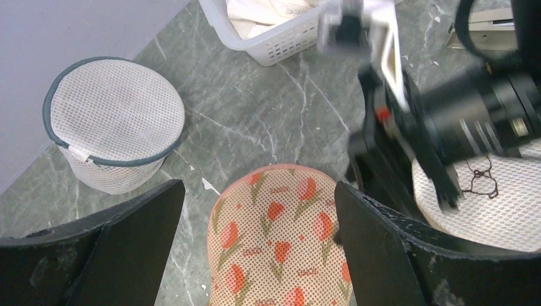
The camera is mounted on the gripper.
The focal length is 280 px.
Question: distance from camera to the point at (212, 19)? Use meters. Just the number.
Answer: 0.356

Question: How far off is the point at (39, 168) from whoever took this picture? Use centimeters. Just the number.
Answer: 47.8

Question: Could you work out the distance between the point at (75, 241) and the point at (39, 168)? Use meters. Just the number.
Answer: 0.543

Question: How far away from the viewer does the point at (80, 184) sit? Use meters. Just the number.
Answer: 0.449

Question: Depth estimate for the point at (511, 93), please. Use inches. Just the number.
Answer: 5.8

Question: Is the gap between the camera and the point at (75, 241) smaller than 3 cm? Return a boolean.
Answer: False

